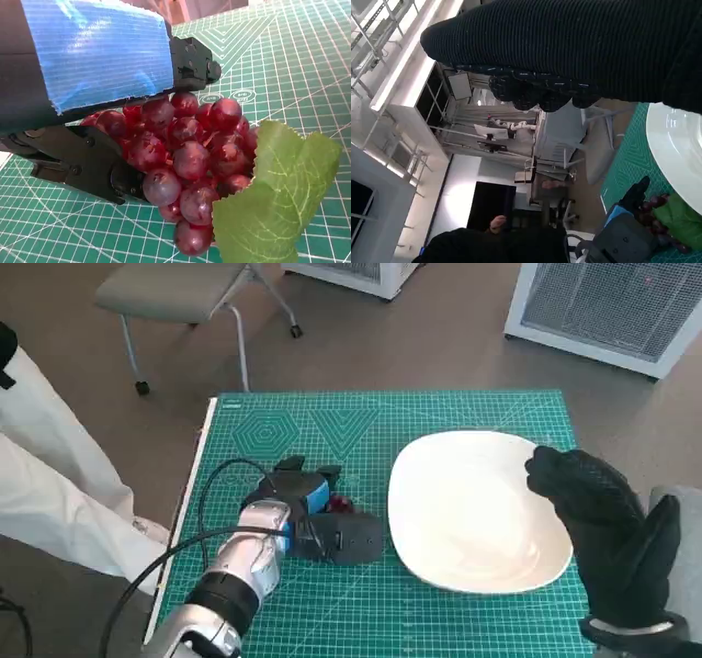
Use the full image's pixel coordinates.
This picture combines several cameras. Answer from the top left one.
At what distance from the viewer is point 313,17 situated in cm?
22.5

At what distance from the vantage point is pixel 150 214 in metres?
0.133

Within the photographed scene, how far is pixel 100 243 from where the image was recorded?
130mm

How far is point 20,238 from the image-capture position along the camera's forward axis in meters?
0.151

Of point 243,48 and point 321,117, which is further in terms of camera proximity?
point 243,48

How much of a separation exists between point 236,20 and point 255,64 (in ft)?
0.375

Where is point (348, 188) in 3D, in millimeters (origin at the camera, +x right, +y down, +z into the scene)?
(88, 28, 108)

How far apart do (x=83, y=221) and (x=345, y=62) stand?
0.748 feet

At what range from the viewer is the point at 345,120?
0.133m

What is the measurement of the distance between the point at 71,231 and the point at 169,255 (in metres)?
0.072

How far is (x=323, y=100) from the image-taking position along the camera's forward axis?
14.9cm

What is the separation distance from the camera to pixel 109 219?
0.455ft

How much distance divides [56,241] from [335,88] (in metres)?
0.219

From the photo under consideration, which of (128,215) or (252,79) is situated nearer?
(128,215)

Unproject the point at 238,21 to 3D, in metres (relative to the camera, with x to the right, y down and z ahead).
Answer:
(0.081, -0.142, 0.273)

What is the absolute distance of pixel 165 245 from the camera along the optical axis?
117 millimetres

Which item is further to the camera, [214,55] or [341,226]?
[214,55]

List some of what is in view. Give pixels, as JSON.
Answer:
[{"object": "green leaf", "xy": [274, 197]}]
